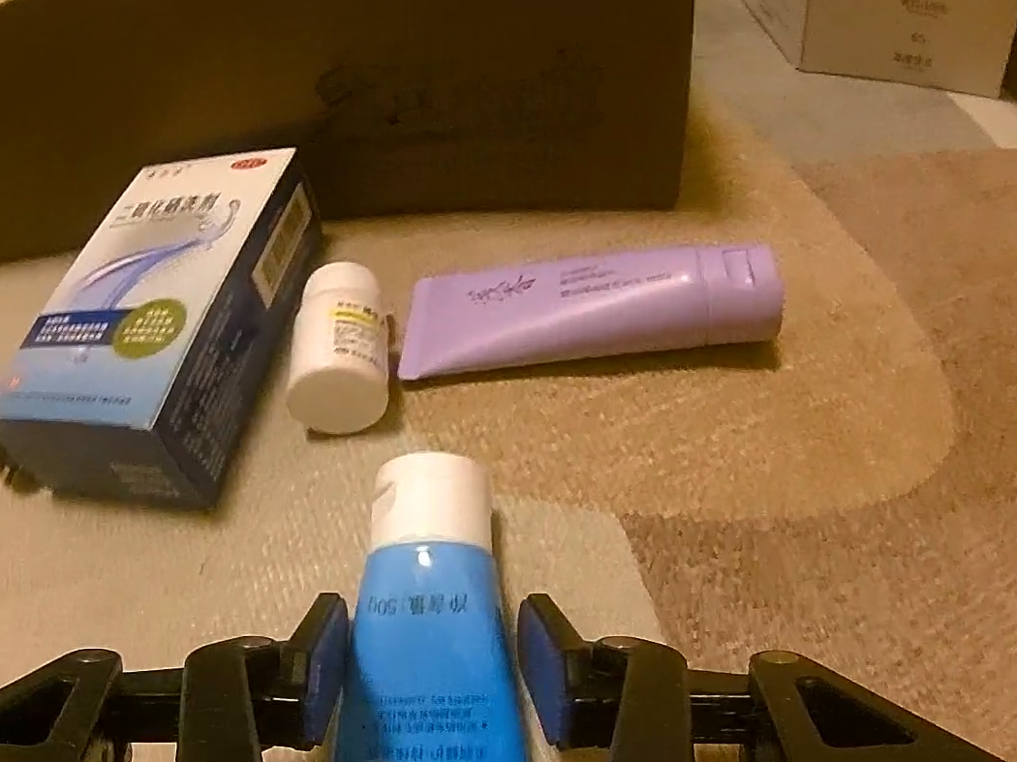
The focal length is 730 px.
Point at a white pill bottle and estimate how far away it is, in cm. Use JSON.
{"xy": [341, 350], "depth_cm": 18.6}
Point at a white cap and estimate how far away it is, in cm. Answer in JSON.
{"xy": [432, 502], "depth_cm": 14.3}
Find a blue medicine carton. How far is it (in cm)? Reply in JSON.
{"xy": [163, 330], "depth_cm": 18.1}
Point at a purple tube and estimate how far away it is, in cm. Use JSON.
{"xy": [590, 306], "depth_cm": 19.3}
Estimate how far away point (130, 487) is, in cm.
19.0
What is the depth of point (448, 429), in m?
0.200
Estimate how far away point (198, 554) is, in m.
0.188
